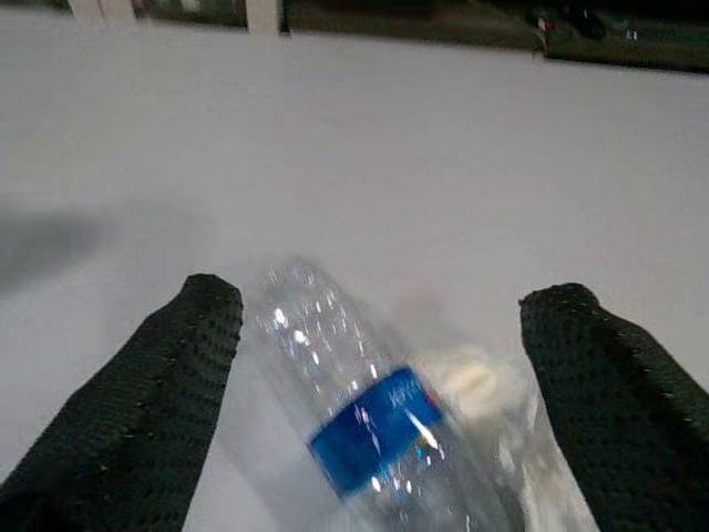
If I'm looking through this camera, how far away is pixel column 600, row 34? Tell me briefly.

Roughly 87.1 centimeters.

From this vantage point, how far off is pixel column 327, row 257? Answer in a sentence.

Pixel column 327, row 257 sits about 26.9 centimeters away.

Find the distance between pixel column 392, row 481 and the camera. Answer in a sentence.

Its depth is about 14.2 centimeters.

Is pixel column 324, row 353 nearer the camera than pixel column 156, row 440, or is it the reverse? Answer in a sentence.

Pretty sure it's pixel column 156, row 440.

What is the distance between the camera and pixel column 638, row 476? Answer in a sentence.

It's roughly 6.5 centimeters from the lens.

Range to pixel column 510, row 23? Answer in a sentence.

It's about 90.1 centimeters away.

